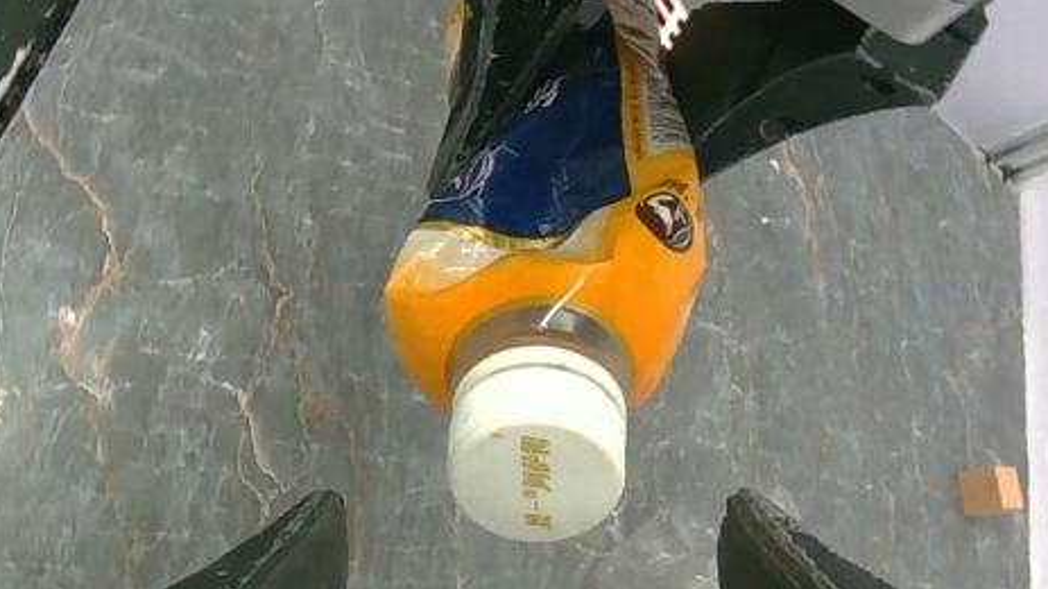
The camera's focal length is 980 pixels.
Input: If the robot must push one through a tight opening, which is the riskier choice, the bottle seen at [551, 261] or the white cap seen at [537, 427]?
Output: the bottle
Input: Would someone be mistaken to describe the white cap seen at [537, 427] as bigger than the bottle seen at [551, 261]?
Output: yes
Input: If the image is read out row by row starting from the top, is the white cap seen at [537, 427] reached before the bottle seen at [551, 261]?
Output: no
